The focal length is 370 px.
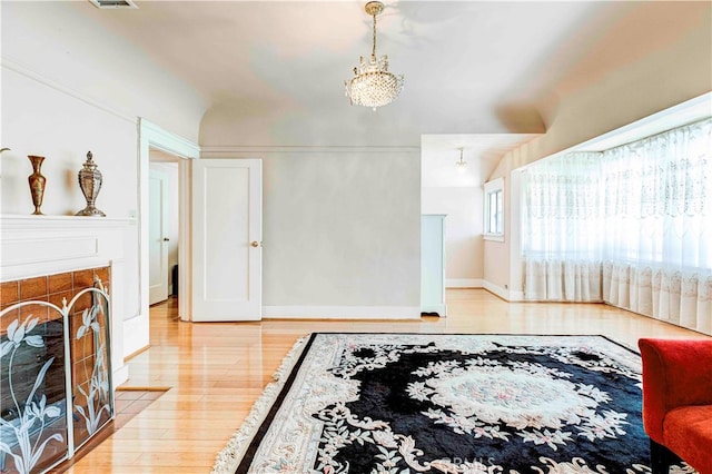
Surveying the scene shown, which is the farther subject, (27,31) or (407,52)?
(407,52)

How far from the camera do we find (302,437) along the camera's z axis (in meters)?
1.96

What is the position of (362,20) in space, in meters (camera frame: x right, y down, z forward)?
(0.04, -1.57, 2.66)

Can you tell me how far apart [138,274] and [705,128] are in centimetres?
577

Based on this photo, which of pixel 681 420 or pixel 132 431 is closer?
pixel 681 420

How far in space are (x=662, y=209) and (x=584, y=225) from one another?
3.85ft

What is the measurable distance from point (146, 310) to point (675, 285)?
5.65 metres

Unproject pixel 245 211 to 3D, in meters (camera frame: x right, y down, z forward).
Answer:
(-1.33, -0.30, 4.41)

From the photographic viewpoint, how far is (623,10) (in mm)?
2527

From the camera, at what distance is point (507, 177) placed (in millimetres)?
5812

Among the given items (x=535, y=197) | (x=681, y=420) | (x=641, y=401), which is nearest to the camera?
(x=681, y=420)

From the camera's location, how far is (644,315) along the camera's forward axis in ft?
15.0

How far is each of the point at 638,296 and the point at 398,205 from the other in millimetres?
3283

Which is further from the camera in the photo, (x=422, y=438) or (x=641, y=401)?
(x=641, y=401)

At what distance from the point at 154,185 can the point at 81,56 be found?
3.15 m

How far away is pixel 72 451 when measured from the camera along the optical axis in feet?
6.09

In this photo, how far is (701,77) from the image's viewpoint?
8.25 ft

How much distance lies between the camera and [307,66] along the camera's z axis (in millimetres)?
3475

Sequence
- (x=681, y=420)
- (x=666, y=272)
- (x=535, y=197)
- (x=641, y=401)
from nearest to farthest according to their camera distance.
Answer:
(x=681, y=420), (x=641, y=401), (x=666, y=272), (x=535, y=197)

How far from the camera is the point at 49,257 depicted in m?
2.00

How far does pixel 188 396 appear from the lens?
2490mm

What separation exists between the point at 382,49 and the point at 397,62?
1.00 ft

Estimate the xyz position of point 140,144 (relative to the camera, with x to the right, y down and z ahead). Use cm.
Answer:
(-201, -87, 342)
